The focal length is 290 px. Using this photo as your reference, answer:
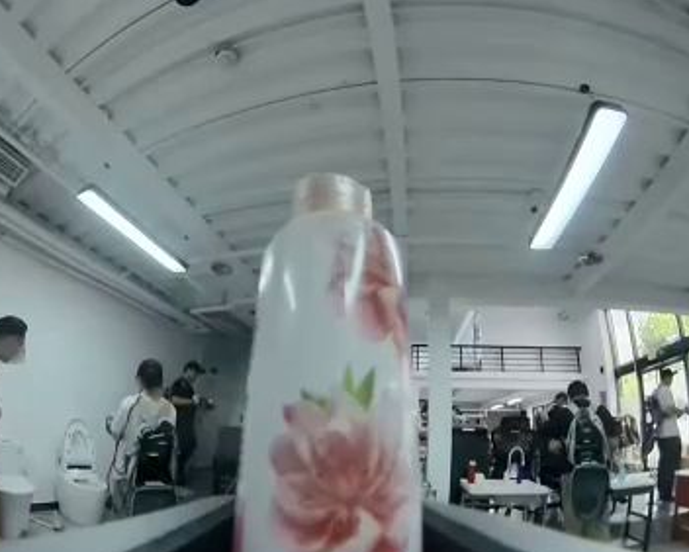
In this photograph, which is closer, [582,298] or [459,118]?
[459,118]

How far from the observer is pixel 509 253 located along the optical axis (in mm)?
2738

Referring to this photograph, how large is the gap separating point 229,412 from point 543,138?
4232mm

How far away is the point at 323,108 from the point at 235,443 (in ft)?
10.349

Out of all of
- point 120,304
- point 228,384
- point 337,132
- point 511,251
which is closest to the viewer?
point 337,132

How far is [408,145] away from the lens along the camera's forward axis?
189.4 centimetres

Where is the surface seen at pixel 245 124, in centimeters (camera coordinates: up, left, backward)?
(95.5, 59.1, -177.8)

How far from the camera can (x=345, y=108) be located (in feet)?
5.547

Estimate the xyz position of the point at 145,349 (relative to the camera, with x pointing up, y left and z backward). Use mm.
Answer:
(-854, 2668, -3433)

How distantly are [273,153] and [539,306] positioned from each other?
3026 mm

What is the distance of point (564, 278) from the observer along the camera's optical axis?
2.943 meters

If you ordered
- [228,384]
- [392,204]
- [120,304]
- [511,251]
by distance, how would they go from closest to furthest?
1. [392,204]
2. [511,251]
3. [120,304]
4. [228,384]

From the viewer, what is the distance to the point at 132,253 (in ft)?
9.781

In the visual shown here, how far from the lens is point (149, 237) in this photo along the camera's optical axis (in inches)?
87.36

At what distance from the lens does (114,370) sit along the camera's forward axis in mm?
2905

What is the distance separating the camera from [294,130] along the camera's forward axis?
182.7 centimetres

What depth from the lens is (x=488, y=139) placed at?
1766 mm

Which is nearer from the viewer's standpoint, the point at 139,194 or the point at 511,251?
the point at 139,194

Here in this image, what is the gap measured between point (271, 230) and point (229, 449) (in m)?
2.339

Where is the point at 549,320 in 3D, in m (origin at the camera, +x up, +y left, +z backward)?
(-0.667, -3.987, -5.101)

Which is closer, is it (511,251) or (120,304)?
(511,251)

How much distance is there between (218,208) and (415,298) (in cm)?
210.6

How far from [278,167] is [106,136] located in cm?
120.8
